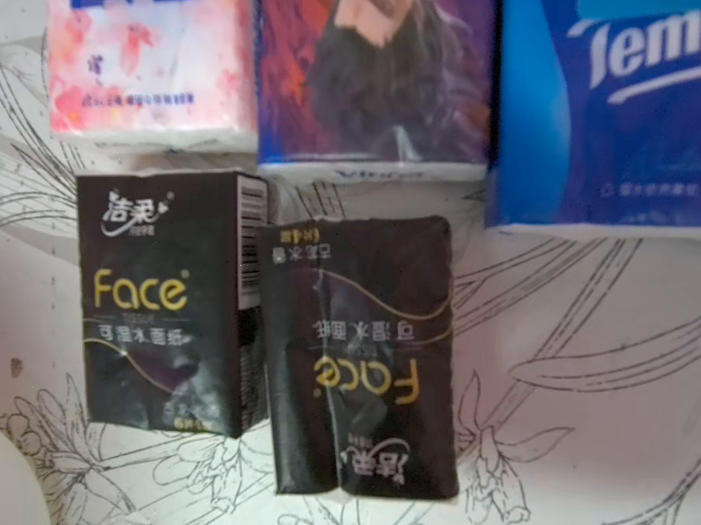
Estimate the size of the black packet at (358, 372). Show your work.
True size ≈ 6.0 cm
Edges: (353, 221), (363, 494)
Apparent size = √((363 - 353)² + (494 - 221)²) = 273 px
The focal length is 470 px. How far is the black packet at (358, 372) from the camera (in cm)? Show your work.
Depth = focal length × true size / apparent size = 470 × 6.0 / 273 = 10.3 cm
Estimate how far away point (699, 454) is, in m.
0.11
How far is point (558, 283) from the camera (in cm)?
11.8
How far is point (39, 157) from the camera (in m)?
0.15
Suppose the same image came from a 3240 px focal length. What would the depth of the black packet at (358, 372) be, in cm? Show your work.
Depth = focal length × true size / apparent size = 3240 × 6.0 / 273 = 71.2 cm
